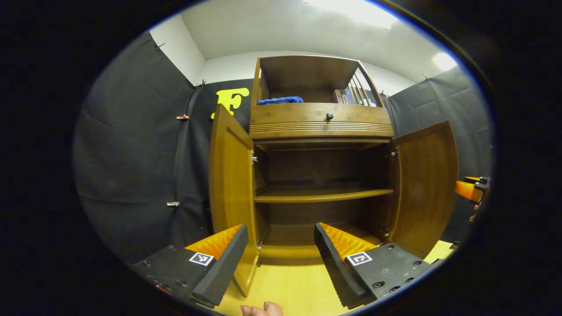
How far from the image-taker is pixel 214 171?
0.605ft

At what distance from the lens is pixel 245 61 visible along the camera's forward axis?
119.3 cm

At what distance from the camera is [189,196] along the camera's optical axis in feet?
2.80

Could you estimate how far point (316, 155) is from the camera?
2.775 feet

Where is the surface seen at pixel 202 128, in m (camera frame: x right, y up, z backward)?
(-0.617, 0.278, -0.963)

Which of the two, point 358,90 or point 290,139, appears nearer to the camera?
point 290,139

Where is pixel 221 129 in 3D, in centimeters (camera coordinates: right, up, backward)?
(-9.5, 5.5, -20.6)

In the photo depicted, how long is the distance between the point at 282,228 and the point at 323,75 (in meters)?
1.14

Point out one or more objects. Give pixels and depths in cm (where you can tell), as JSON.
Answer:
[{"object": "blue cloth", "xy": [281, 100], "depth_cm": 54.9}, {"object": "shoe cabinet", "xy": [322, 131], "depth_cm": 46.7}, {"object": "pale wooden tabletop", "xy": [290, 289]}]

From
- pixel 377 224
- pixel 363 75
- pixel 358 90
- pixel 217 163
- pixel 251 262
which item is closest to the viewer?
pixel 217 163

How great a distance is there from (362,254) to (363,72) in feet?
2.87

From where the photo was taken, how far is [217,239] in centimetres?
10.1

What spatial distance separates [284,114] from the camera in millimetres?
494

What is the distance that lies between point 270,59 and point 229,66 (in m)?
0.92

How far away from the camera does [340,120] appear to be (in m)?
0.47

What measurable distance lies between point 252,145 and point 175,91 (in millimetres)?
941

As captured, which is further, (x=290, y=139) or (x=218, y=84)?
(x=218, y=84)

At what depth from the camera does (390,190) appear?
40.6 cm
